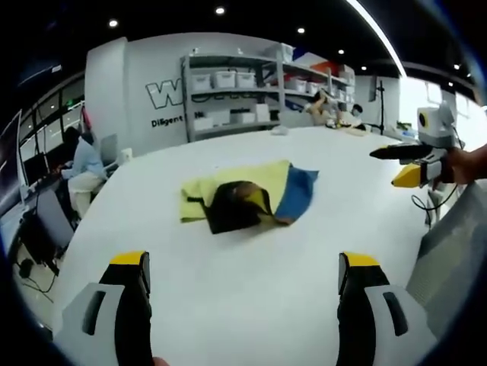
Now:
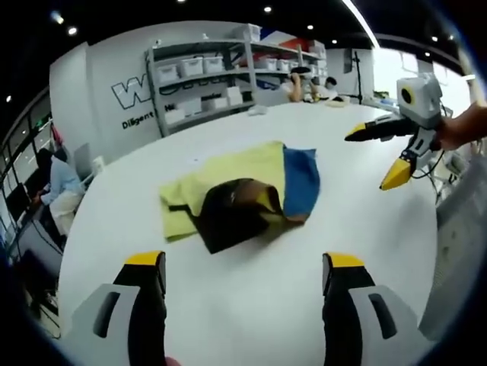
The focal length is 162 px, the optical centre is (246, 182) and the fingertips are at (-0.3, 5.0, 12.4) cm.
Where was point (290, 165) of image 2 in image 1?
[291, 181]
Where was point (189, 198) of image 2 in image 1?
[205, 193]
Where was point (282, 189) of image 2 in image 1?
[279, 197]
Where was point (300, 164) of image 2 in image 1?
[299, 181]
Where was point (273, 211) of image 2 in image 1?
[267, 212]
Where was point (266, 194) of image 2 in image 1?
[262, 198]
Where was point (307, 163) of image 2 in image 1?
[305, 181]
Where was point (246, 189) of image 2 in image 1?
[246, 189]
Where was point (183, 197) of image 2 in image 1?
[200, 192]
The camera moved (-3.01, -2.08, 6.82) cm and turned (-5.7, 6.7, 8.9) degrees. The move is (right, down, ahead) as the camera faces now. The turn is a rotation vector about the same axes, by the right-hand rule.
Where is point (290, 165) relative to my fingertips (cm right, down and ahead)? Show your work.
Match in image 1: (291, 181)
Lens distortion: small
With the camera's turn undone = (291, 181) rotated by (5.7, -6.7, -8.9) degrees = (270, 160)
Disparity in x = 270 − 290 = -20 px
Pixels from centre = 270 − 246 = 24 px
Depth = (focal length × move right − pixels from centre × move ahead) / disparity = (162 × (-3.01) − 24 × 6.82) / (-20) = (-487.62 − 163.68) / (-20) = -651.3 / (-20) = 32.6 cm
Right of the camera ≈ 9.0 cm
Down from the camera ≈ -3.5 cm
From the fingertips = (right, down, depth) − fingertips = (9.0, -3.5, 32.6) − (-0.3, 5.0, 12.4) = (9.3, -8.5, 20.2) cm
Is that point where the fingertips would close? no
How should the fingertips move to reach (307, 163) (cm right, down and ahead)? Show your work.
Match in image 1: (305, 181)
Lens distortion: small
With the camera's turn undone = (305, 181) rotated by (5.7, -6.7, -8.9) degrees = (283, 158)
Disparity in x = 283 − 307 = -24 px
Pixels from centre = 283 − 246 = 37 px
Depth = (focal length × move right − pixels from centre × move ahead) / disparity = (162 × (-3.01) − 37 × 6.82) / (-24) = (-487.62 − 252.34) / (-24) = -739.96 / (-24) = 30.8 cm
Right of the camera ≈ 12.1 cm
Down from the camera ≈ -3.8 cm
From the fingertips = (right, down, depth) − fingertips = (12.1, -3.8, 30.8) − (-0.3, 5.0, 12.4) = (12.4, -8.8, 18.4) cm
Is that point where the fingertips would close? no
